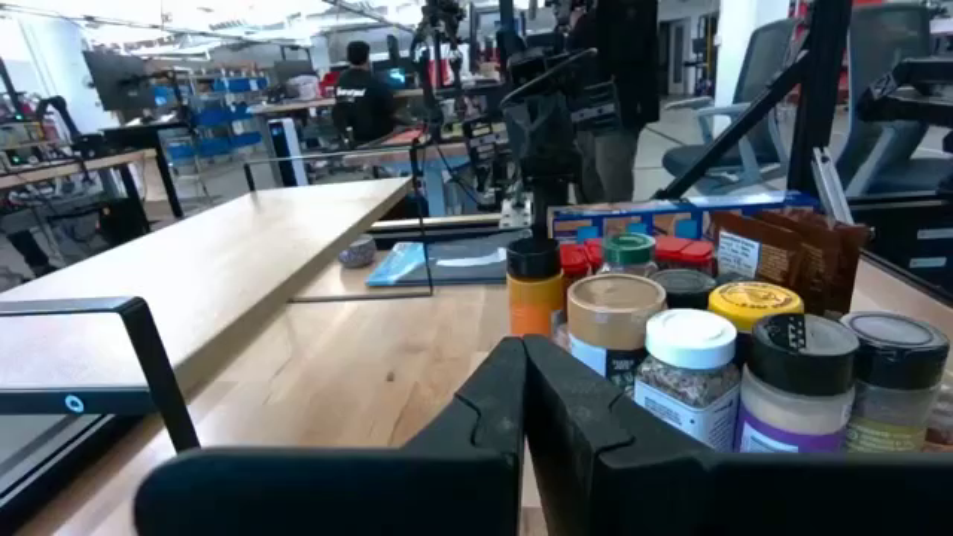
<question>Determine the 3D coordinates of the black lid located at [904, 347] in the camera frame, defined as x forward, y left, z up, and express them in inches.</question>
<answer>8.9, -7.9, -1.4</answer>
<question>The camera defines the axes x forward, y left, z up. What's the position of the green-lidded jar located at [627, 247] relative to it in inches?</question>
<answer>14.8, -4.6, 0.7</answer>
